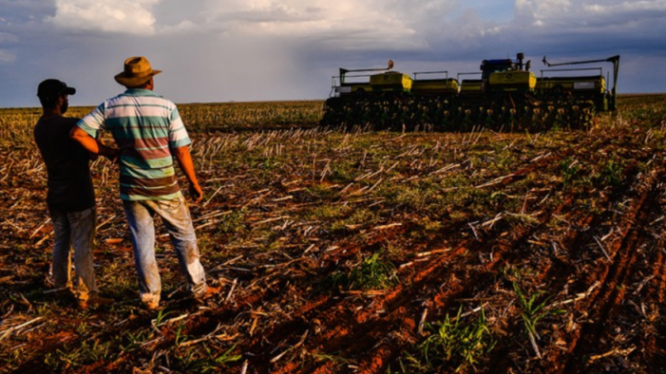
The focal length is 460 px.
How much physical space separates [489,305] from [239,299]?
95.3 inches

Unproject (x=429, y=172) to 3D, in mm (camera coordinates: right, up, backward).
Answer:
(2213, 334, -10557)

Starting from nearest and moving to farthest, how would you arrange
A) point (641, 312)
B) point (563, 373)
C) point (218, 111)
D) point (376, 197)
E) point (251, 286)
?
point (563, 373) → point (641, 312) → point (251, 286) → point (376, 197) → point (218, 111)

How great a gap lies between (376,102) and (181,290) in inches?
736

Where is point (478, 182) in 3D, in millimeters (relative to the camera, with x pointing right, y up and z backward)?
(2953, 86, -9375)

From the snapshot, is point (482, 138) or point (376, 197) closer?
point (376, 197)

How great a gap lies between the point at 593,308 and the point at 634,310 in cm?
33

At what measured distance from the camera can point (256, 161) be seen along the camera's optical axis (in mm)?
12474

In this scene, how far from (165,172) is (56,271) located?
166 centimetres

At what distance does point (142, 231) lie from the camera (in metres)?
4.38

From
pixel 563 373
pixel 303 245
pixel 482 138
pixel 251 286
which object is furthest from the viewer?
pixel 482 138

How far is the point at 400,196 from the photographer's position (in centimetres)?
837

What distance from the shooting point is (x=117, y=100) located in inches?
162

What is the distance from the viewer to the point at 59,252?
4735mm

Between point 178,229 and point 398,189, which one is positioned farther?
point 398,189

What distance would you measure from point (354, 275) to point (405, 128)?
1743cm

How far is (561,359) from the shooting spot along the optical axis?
3.50 meters

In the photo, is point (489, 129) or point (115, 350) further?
point (489, 129)

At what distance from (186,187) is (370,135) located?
33.6ft

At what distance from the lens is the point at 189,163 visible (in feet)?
14.3

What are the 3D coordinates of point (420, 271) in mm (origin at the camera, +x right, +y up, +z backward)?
(982, -944, -5181)

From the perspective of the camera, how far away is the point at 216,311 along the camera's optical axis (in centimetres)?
444

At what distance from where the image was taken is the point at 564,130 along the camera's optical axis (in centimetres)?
1830
